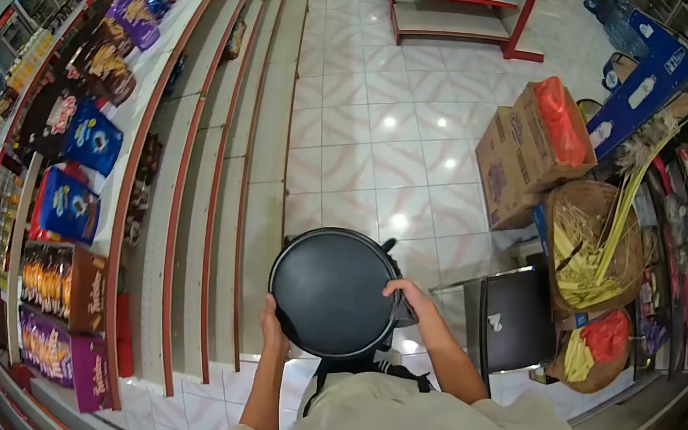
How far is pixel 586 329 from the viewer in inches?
36.61

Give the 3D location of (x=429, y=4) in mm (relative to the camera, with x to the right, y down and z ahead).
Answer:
(605, -1537, 1701)

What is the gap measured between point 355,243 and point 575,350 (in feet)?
3.88

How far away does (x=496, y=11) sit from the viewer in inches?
68.50

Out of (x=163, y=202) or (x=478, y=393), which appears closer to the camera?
(x=478, y=393)

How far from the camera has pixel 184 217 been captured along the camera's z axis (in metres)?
0.90

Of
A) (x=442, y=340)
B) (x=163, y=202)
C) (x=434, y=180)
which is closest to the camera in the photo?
(x=442, y=340)

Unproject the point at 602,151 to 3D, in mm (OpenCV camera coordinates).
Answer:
(969, -225, 778)

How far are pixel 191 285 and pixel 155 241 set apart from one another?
21.8 centimetres

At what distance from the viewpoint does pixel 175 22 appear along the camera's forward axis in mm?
674

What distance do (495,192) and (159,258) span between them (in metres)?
1.44

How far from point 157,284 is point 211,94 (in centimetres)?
76.8

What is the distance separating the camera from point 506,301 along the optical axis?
0.96 m

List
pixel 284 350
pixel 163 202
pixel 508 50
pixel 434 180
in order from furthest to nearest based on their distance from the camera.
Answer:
pixel 508 50, pixel 434 180, pixel 163 202, pixel 284 350

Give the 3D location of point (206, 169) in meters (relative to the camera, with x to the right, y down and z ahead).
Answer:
(-0.483, -0.152, 0.948)

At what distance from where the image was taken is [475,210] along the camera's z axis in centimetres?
145.8

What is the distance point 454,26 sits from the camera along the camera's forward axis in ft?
5.89

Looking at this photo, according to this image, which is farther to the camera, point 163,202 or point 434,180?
point 434,180

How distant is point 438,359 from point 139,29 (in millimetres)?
1123

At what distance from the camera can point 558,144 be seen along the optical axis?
2.610 feet

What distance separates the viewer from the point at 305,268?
2.022 feet

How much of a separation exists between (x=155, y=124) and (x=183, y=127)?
0.13m
